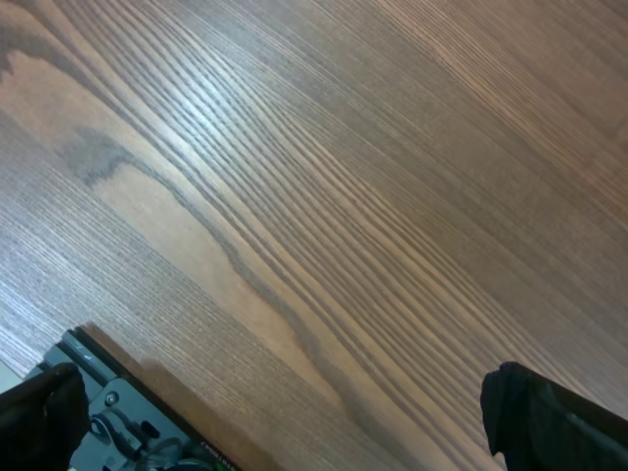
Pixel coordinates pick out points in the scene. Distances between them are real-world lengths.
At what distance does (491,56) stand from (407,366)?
0.890 feet

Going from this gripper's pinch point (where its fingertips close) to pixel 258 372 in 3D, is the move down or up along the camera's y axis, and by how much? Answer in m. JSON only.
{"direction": "down", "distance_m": 0.073}

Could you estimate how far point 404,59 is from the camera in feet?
1.194

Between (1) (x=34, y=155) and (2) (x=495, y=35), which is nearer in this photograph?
(1) (x=34, y=155)

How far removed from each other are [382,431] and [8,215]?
34.1cm

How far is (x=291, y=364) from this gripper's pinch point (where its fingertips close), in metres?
0.248

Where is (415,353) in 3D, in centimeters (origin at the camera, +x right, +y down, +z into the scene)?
(8.0, 9.5, 34.3)

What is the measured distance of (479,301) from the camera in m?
0.351

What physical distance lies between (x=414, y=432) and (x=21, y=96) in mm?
415

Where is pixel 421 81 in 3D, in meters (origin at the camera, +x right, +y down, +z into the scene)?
(0.091, -0.130, 0.363)

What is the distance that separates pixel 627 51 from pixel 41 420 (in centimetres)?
48.8

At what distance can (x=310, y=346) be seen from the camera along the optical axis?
1.101 ft

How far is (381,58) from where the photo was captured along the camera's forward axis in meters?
0.362

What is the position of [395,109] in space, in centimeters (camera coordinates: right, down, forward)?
(6.8, -10.6, 35.9)

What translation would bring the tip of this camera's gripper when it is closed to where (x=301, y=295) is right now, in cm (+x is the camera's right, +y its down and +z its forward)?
(-0.4, 1.3, 24.3)

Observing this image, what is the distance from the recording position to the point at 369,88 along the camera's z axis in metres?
0.359

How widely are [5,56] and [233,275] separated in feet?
0.852

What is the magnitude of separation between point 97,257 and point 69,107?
0.124m

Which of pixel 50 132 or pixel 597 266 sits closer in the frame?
pixel 50 132

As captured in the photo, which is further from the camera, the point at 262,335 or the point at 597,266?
the point at 597,266

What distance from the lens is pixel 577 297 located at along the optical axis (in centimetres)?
35.9

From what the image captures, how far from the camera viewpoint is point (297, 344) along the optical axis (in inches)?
13.18

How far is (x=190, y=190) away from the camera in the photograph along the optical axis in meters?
0.338

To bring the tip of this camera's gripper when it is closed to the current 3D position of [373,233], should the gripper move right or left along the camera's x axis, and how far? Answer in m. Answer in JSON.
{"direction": "right", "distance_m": 0.054}

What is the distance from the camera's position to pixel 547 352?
0.352 meters
